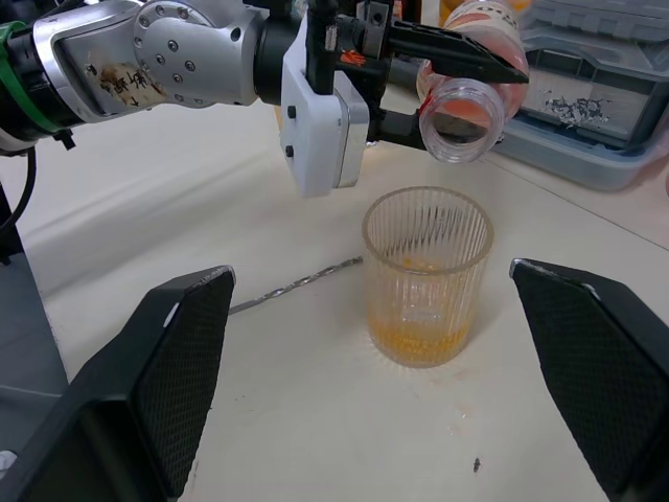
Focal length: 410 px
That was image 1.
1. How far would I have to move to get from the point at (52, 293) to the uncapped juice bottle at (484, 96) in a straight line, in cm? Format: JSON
{"estimate_cm": 33.6}
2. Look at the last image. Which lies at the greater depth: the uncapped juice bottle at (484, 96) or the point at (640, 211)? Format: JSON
{"estimate": "point at (640, 211)"}
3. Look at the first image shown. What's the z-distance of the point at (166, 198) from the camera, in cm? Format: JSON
{"estimate_cm": 39.5}
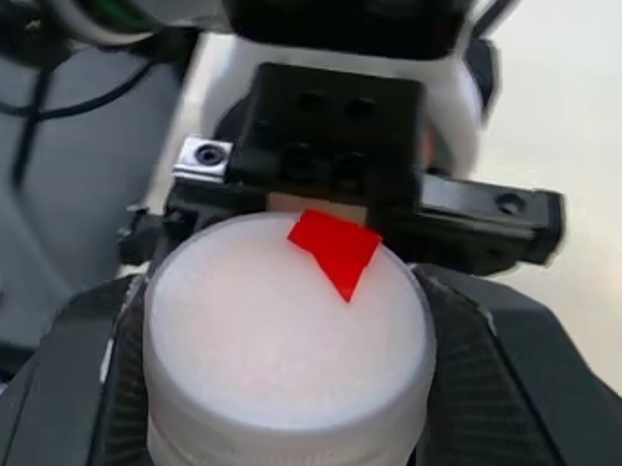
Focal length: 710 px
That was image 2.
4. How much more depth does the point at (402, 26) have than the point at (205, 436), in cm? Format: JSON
{"estimate_cm": 4.2}
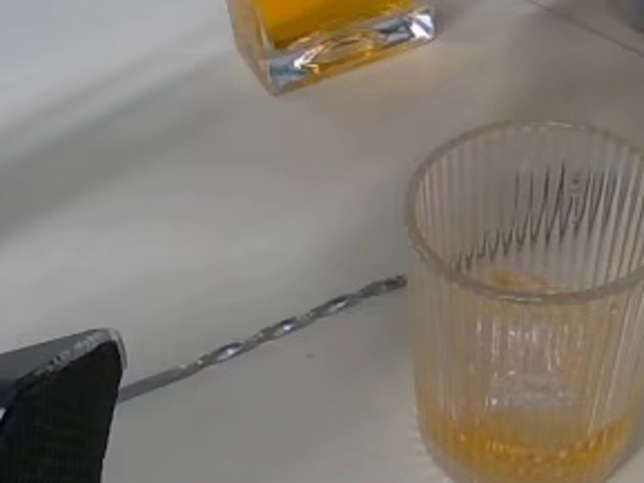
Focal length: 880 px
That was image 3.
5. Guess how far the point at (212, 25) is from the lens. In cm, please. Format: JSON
{"estimate_cm": 46.8}
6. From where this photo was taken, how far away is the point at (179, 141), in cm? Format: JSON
{"estimate_cm": 40.0}
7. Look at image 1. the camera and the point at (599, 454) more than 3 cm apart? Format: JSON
{"estimate": true}
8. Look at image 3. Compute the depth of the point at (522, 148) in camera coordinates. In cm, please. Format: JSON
{"estimate_cm": 24.4}
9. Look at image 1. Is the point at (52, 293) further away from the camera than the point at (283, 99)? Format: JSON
{"estimate": true}
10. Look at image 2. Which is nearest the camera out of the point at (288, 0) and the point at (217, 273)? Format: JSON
{"estimate": "point at (217, 273)"}
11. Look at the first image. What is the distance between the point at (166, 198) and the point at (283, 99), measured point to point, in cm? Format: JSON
{"estimate_cm": 24.9}
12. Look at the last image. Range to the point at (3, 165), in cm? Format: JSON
{"estimate_cm": 39.9}
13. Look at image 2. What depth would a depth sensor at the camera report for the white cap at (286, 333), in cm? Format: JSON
{"estimate_cm": 8.6}
